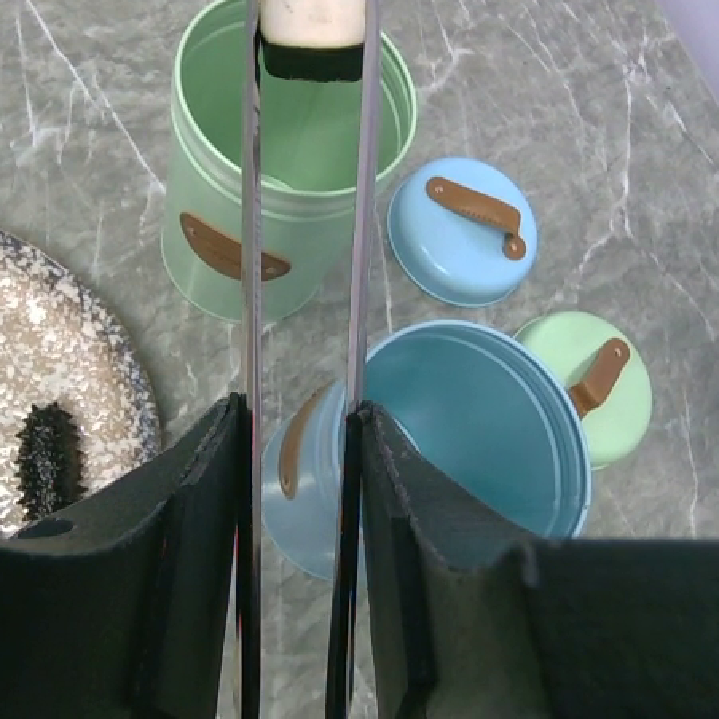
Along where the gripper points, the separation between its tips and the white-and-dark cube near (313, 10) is 2.0 in.
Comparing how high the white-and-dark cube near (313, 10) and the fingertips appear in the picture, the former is higher.
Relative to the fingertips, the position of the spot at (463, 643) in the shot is lower.
